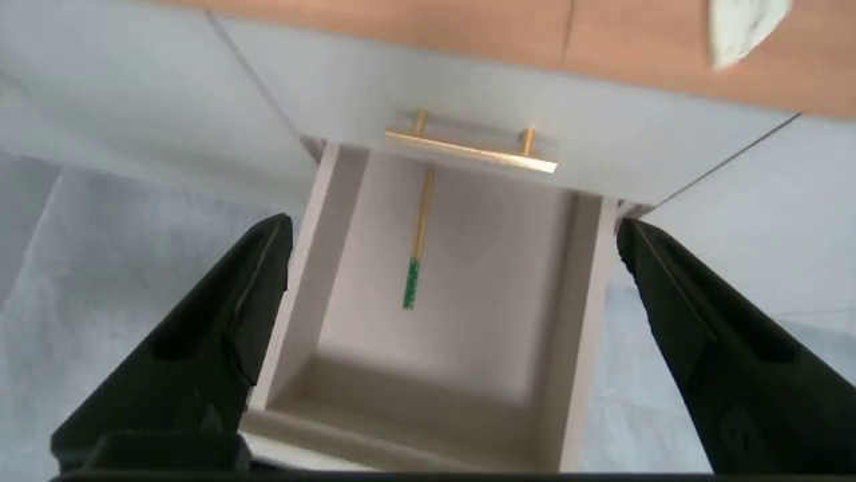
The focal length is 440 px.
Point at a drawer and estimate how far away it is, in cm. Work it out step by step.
Pixel: (634, 139)
Edges: (259, 76), (724, 159)
Span in pixels = sqrt((724 - 259)^2 + (159 - 76)^2) = 472 px
Actual span: about 38.1 cm
Depth = focal length * actual span / span in pixels = 440 * 38.1 / 472 = 35.5 cm
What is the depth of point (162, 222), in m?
1.03
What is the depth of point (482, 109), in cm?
34.0
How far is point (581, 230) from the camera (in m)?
0.56
